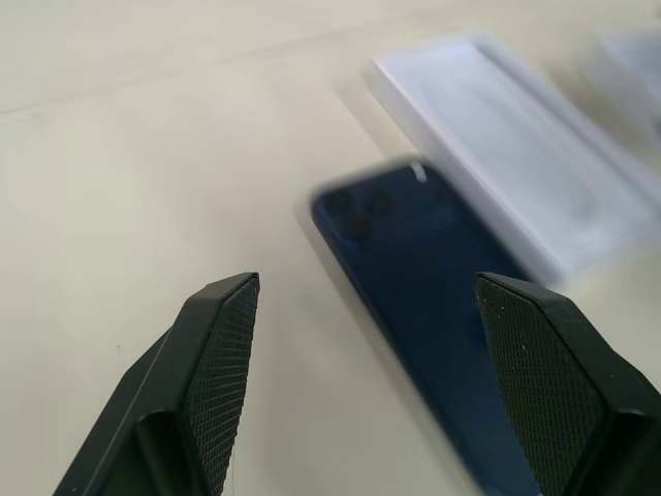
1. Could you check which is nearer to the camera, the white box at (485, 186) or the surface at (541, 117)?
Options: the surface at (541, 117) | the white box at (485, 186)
the white box at (485, 186)
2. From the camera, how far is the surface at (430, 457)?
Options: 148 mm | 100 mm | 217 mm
148 mm
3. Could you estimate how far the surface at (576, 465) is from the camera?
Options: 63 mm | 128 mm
63 mm
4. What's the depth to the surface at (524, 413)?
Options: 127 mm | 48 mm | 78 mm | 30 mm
78 mm
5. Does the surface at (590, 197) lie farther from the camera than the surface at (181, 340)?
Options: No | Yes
Yes
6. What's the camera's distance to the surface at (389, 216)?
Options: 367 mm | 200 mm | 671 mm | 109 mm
200 mm
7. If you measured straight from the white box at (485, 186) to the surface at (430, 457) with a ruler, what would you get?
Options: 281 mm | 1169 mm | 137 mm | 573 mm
137 mm
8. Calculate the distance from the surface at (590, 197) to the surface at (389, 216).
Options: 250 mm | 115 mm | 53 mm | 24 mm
115 mm
